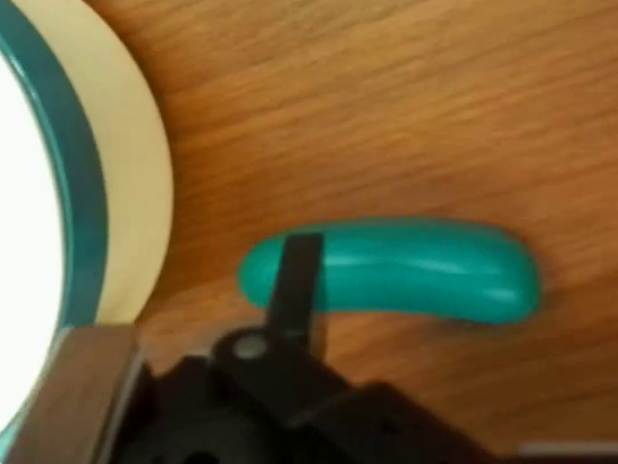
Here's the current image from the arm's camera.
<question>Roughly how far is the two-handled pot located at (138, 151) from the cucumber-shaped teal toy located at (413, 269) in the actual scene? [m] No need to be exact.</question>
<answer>0.07 m</answer>
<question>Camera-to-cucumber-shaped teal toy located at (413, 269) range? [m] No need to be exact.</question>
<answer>0.19 m</answer>
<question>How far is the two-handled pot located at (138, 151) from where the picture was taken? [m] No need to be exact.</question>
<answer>0.21 m</answer>
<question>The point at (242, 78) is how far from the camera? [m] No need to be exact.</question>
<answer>0.22 m</answer>
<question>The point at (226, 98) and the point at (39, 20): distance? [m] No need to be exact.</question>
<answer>0.05 m</answer>
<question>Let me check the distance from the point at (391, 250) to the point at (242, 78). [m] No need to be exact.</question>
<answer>0.06 m</answer>
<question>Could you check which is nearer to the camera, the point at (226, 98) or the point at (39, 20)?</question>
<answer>The point at (39, 20)</answer>
